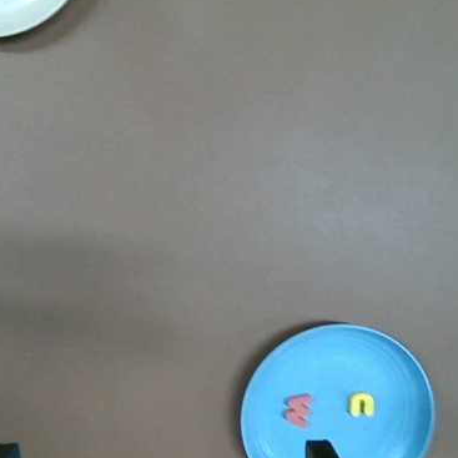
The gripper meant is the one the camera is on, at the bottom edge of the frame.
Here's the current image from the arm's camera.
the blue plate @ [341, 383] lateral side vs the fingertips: right
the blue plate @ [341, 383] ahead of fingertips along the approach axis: 32.8cm
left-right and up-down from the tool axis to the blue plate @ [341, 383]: 16.5cm right, then 9.4cm down
